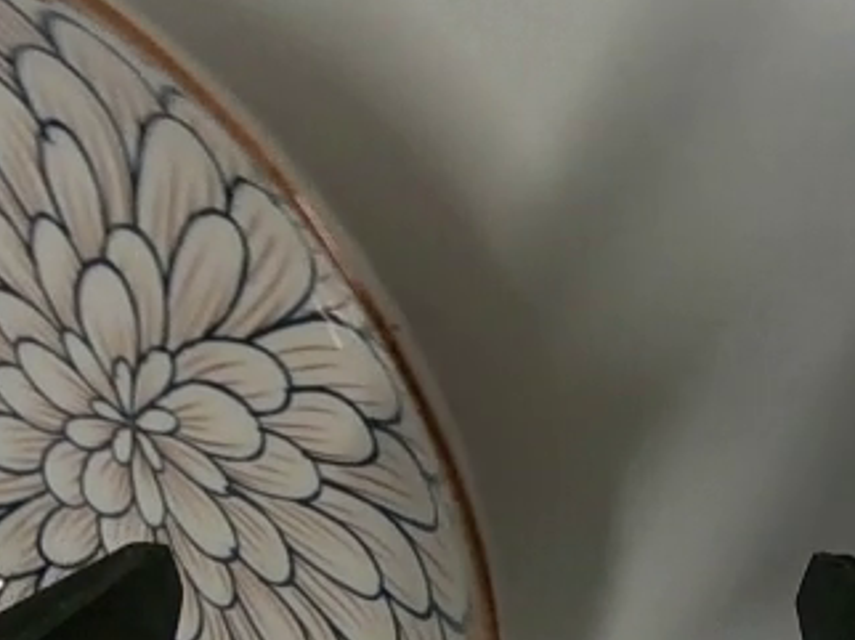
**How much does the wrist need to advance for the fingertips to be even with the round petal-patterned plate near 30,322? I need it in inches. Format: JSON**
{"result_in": 3.2}

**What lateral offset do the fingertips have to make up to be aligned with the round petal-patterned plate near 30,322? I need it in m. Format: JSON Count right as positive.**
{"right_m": -0.095}

